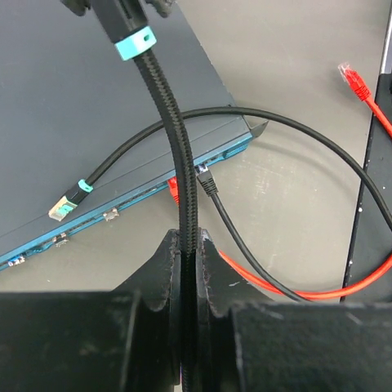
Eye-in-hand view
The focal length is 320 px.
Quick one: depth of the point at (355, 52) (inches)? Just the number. 13.7
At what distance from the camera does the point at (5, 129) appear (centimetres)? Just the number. 29.0
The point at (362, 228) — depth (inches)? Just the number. 12.5
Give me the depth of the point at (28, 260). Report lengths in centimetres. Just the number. 31.0
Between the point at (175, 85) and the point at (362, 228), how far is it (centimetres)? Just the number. 22.8
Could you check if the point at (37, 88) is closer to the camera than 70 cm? yes
